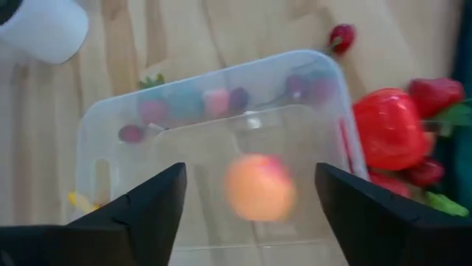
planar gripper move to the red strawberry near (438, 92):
13.5 centimetres to the right / 2.3 centimetres up
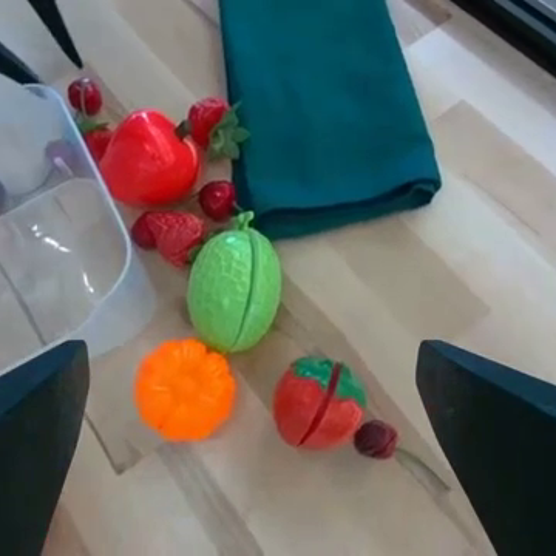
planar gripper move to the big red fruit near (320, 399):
3.6 centimetres to the right / 8.1 centimetres down
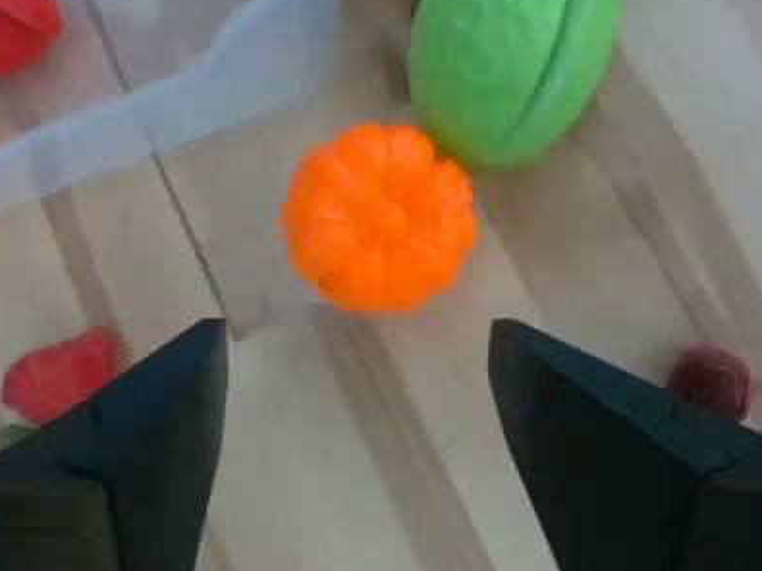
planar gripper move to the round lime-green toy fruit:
3.7 centimetres to the right / 5.5 centimetres up
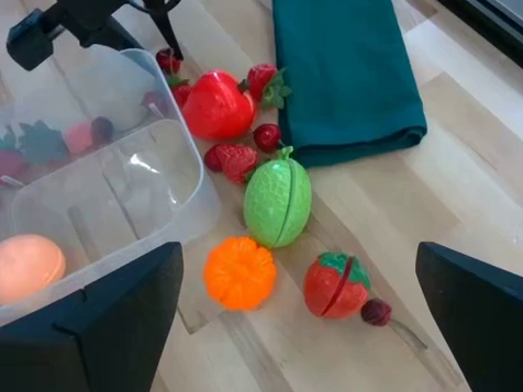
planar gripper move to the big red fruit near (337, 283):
2.8 centimetres to the right / 7.8 centimetres down
